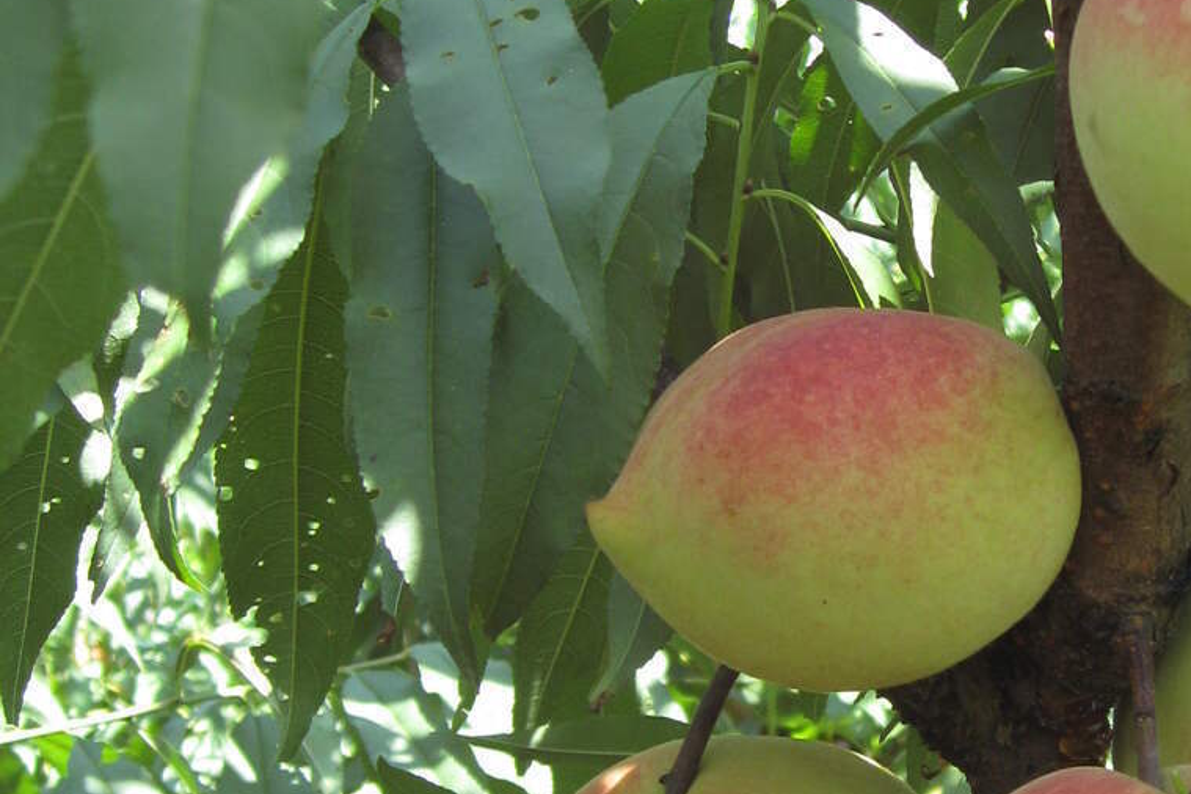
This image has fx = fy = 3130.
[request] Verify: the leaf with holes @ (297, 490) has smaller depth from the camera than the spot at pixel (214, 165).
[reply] No
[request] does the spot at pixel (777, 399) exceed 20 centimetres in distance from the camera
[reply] Yes
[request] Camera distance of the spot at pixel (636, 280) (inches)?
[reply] Maybe 20.4 inches.
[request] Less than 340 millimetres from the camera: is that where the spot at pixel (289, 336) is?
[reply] No
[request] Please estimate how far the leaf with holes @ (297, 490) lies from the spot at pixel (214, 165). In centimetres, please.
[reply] Approximately 24.6 centimetres.
